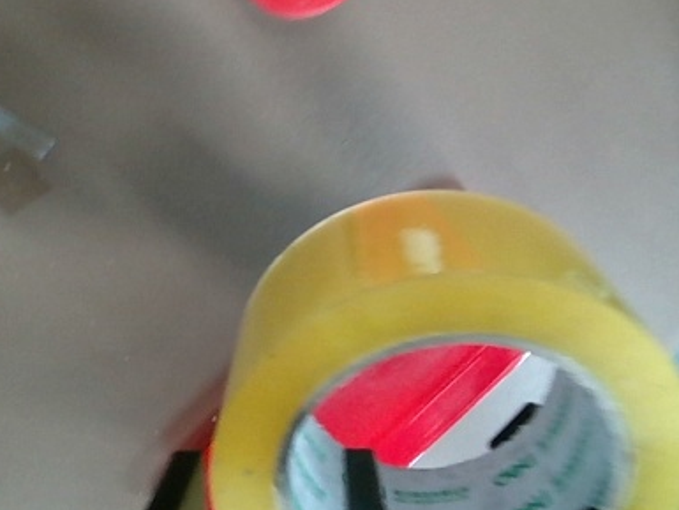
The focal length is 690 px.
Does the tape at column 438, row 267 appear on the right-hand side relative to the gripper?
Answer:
Yes
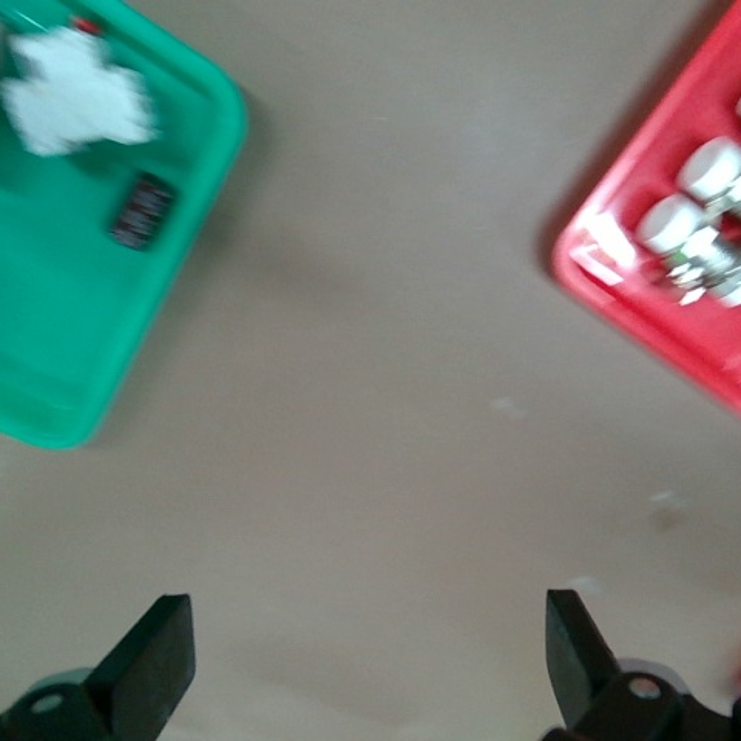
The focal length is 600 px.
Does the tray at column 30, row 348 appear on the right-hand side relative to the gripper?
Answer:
No
